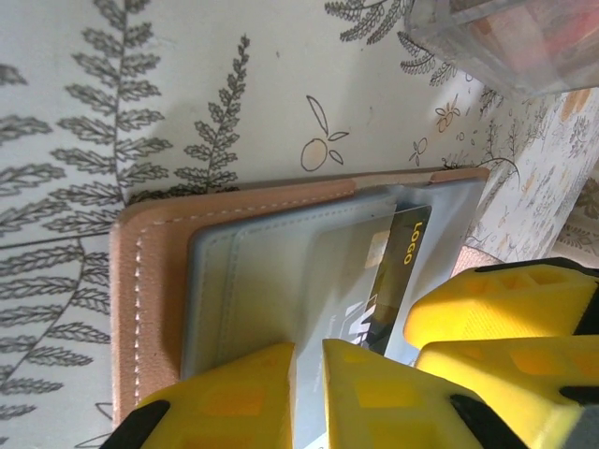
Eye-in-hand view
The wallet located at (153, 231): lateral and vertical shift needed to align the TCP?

left by 1.0 inches; up by 1.8 inches

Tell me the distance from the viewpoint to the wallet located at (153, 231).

about 2.3 inches

